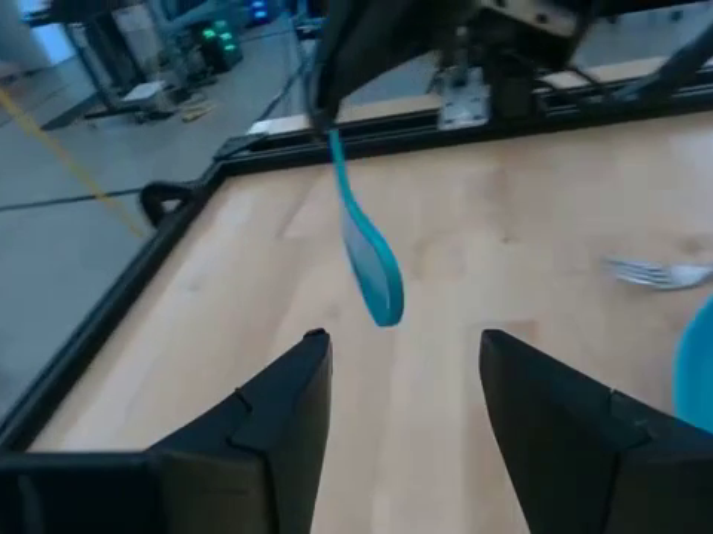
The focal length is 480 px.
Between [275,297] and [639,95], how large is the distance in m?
0.421

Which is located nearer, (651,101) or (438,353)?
(438,353)

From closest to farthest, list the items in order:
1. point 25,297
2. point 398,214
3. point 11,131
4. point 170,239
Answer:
point 398,214 < point 170,239 < point 25,297 < point 11,131

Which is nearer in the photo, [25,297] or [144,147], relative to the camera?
[25,297]

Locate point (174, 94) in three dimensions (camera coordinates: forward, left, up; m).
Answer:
(4.182, 1.574, 1.496)

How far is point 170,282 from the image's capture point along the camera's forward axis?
465 millimetres

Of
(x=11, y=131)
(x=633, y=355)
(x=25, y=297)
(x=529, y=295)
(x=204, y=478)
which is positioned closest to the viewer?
(x=204, y=478)

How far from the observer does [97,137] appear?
4.009 m

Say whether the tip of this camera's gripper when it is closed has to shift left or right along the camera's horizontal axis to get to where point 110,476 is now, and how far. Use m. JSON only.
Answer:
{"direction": "left", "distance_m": 0.030}

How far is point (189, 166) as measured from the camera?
3005mm

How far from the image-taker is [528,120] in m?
0.523

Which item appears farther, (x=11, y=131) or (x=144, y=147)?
(x=11, y=131)

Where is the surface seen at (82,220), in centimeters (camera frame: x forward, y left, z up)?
(279.8, 158.6, 27.0)

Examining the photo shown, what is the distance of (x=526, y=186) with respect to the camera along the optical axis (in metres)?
0.451

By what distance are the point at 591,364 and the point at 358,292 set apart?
17.8 cm

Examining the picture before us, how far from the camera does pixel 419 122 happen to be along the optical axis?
1.941 feet

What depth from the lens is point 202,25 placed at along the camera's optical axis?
176.92 inches

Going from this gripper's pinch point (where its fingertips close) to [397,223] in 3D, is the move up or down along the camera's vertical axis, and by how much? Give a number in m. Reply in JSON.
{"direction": "up", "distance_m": 0.061}

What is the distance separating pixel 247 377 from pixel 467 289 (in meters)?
0.173

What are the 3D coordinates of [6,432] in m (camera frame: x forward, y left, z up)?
(0.332, 0.242, -0.115)

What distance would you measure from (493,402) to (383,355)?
0.236 m

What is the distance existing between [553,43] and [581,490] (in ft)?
0.718

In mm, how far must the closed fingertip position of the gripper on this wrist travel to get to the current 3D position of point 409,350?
222

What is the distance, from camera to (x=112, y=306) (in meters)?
0.430

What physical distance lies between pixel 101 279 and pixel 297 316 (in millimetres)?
2178

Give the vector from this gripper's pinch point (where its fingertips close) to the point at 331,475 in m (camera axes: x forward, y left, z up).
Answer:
(0.159, 0.026, -0.097)

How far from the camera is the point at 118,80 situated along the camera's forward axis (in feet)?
13.742
